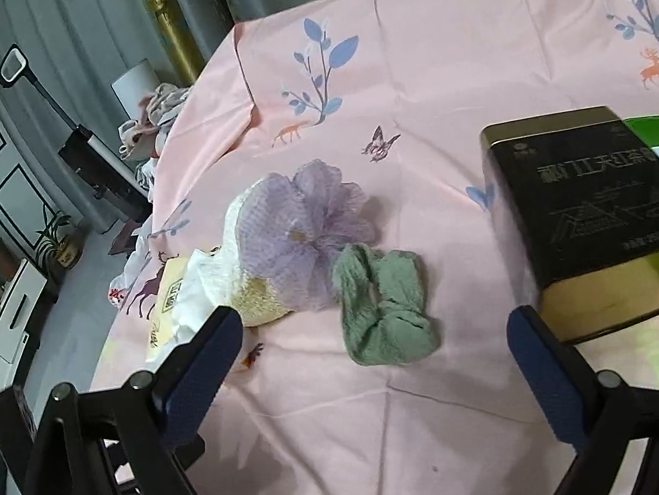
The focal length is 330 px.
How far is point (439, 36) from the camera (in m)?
0.461
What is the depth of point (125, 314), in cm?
33.0
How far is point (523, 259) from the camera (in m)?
0.169
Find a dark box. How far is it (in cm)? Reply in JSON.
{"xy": [604, 236], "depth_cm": 13.9}
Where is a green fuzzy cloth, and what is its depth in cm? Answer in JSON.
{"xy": [390, 332], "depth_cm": 21.5}
